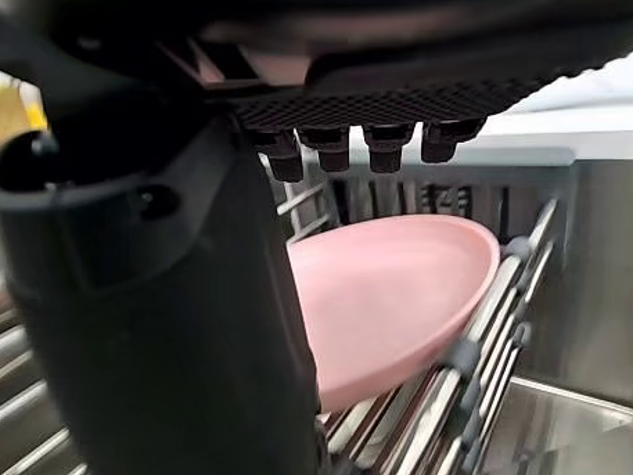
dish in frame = yes
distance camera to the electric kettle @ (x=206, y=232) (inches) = electric kettle not visible
